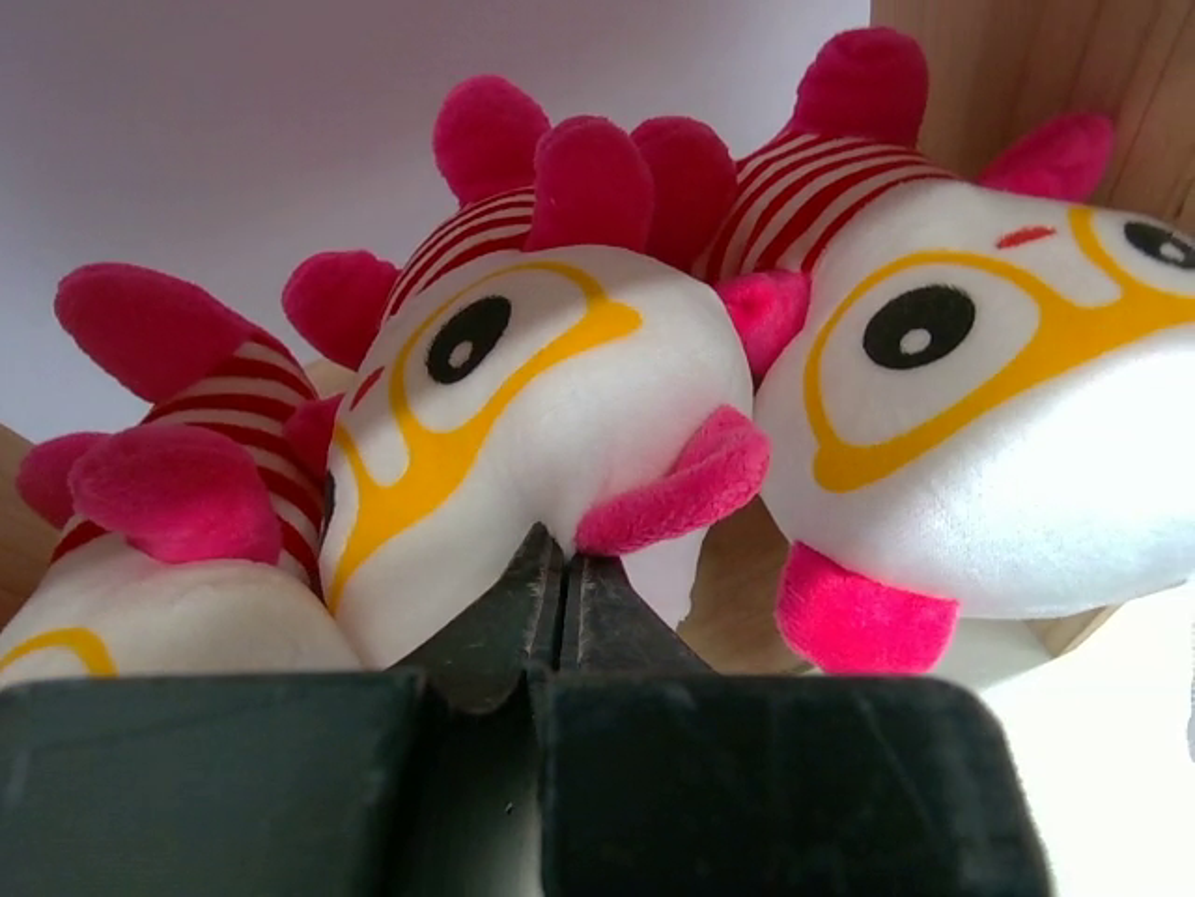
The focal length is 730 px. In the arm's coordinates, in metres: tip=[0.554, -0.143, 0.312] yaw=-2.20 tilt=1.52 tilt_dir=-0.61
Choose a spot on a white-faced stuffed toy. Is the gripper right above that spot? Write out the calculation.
White-faced stuffed toy: pixel (553, 378)
Spot straight below the gripper: (574, 538)
Gap right in the image ≈ 0.004 m
Gap up in the image ≈ 0.019 m
Image right, in the arm's axes = (cos(yaw), sin(yaw)) = (cos(-2.20), sin(-2.20)) = (-0.589, -0.808)
Image up, in the arm's axes = (-sin(yaw), cos(yaw)) = (0.808, -0.589)
Move = gap right · image right + gap up · image up = 0.004 · (-0.589, -0.808) + 0.019 · (0.808, -0.589) = (0.013, -0.014) m
Goal = tip + move = (0.554, -0.143) + (0.013, -0.014) = (0.567, -0.157) m
Distance to move = √(0.013² + (-0.014)²) = 0.019 m
Lined up (within 0.02 m)? 0.019 < 0.02, so yes
